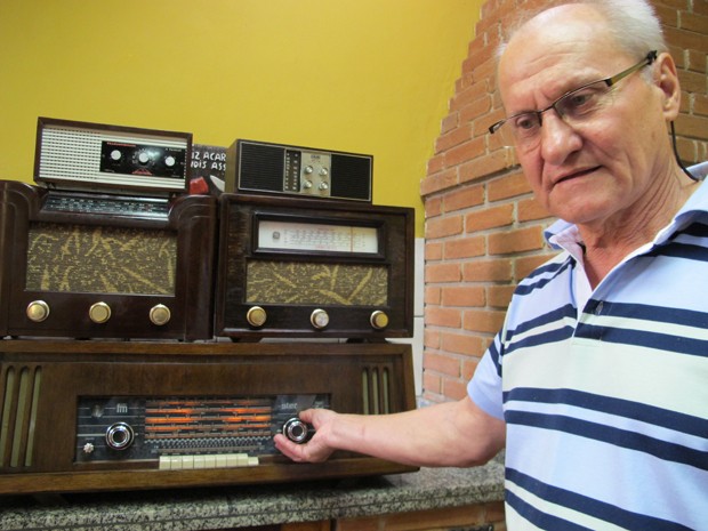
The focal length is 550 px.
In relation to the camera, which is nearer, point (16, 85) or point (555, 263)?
point (555, 263)

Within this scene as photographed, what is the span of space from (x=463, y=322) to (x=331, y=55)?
103 cm

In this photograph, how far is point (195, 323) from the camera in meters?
1.11

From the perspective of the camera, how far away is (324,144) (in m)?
1.90

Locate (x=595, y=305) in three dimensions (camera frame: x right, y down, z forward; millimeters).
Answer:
(355, 59, 805)

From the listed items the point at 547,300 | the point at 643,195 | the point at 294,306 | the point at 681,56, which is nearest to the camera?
the point at 643,195

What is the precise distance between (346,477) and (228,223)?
0.58 meters

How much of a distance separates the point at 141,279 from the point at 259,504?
50 cm

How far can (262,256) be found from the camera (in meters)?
1.15

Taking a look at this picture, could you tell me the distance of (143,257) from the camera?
1092 millimetres

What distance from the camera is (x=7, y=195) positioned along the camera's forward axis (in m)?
1.01

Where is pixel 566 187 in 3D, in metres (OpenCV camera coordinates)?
(0.32, -0.12, 0.82)

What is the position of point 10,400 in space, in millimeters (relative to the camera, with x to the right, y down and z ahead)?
(-613, 241, 977)

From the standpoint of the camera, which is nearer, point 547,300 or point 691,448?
point 691,448

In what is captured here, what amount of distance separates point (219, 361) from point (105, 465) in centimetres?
27

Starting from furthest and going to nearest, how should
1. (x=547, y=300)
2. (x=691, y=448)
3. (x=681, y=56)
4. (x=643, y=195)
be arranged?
(x=681, y=56) → (x=547, y=300) → (x=643, y=195) → (x=691, y=448)

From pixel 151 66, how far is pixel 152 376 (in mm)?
1105

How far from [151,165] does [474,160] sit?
1015mm

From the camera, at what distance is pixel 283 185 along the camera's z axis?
122 cm

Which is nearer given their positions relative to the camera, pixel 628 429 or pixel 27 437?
pixel 628 429

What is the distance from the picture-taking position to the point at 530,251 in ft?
4.85

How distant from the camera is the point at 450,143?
1.92 metres

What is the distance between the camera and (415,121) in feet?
6.60
